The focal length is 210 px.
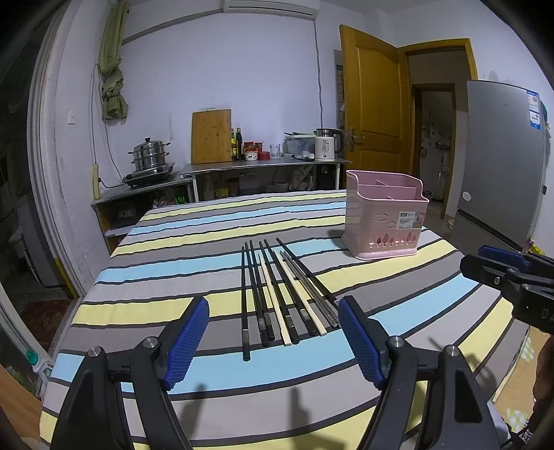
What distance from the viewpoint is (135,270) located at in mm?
332

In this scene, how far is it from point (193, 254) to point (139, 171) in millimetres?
1150

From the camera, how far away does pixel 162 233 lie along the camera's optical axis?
0.462 m

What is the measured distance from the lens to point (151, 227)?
50.2cm

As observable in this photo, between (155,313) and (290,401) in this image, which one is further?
(155,313)

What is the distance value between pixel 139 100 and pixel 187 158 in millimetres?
696

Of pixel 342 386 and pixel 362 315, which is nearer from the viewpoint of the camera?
pixel 362 315

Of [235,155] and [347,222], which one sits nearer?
[347,222]

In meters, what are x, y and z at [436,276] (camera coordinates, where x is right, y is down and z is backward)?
(0.277, 0.060, -0.284)

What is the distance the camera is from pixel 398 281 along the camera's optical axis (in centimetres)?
28.8

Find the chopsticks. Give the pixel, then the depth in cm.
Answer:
[280,294], 28.1 cm

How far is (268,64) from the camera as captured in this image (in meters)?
1.323

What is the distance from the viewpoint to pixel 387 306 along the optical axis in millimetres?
244

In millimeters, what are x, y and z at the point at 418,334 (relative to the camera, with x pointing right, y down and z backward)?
(173, 111, -195)

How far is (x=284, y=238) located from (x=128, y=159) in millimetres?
1672

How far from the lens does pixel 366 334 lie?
0.077 m

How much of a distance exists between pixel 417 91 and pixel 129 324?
399.7 cm

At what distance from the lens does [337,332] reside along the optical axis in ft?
0.724
